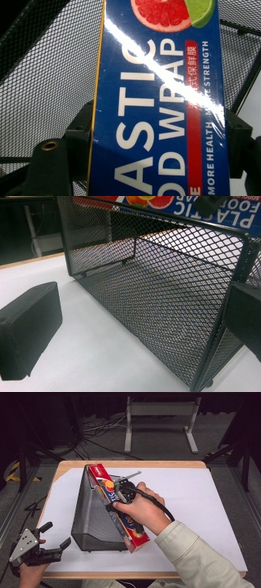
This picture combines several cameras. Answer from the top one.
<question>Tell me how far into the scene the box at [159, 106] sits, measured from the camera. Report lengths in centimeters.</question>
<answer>6.8 cm</answer>
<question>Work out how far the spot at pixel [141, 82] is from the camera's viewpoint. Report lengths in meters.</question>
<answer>0.072 m</answer>
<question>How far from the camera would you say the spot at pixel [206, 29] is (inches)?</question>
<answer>3.0 in</answer>
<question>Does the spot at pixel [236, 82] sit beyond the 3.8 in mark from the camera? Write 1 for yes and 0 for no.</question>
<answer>1</answer>
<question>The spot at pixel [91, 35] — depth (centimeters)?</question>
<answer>32.2 cm</answer>
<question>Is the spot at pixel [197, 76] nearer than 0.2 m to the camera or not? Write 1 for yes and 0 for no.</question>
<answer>1</answer>
